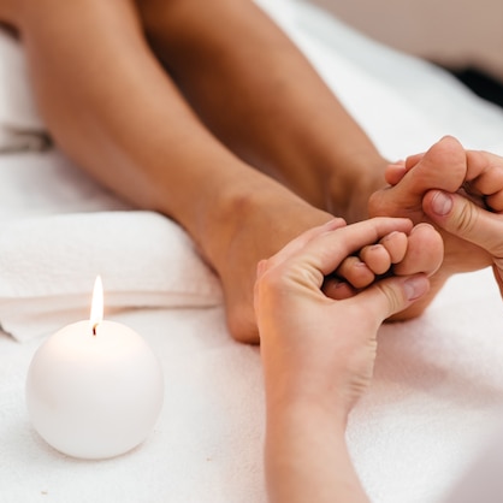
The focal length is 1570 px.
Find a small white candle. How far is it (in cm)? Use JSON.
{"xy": [94, 388], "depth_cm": 89.9}
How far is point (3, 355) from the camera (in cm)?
102.8
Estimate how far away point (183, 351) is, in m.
1.044
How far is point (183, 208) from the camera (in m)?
1.113
